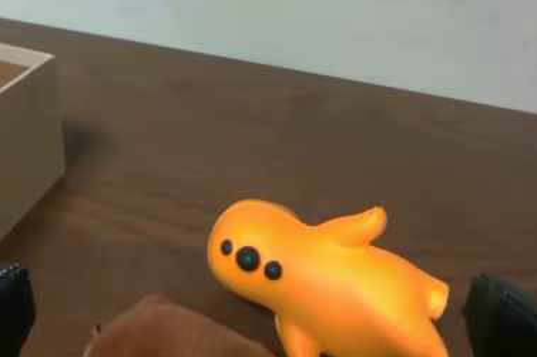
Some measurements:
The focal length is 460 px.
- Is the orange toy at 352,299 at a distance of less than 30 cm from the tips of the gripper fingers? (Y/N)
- Y.
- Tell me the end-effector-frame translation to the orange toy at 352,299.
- The fingertips will meet the orange toy at 352,299 after a gripper-frame move of 5.4 cm to the right, 10.3 cm down and 10.9 cm forward.
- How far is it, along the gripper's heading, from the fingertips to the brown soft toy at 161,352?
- Still 6.6 cm.
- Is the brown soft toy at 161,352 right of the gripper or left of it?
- Confirmed: left.
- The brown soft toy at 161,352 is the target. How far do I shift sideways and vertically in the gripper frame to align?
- Go 3.5 cm to the left and 9.1 cm down.
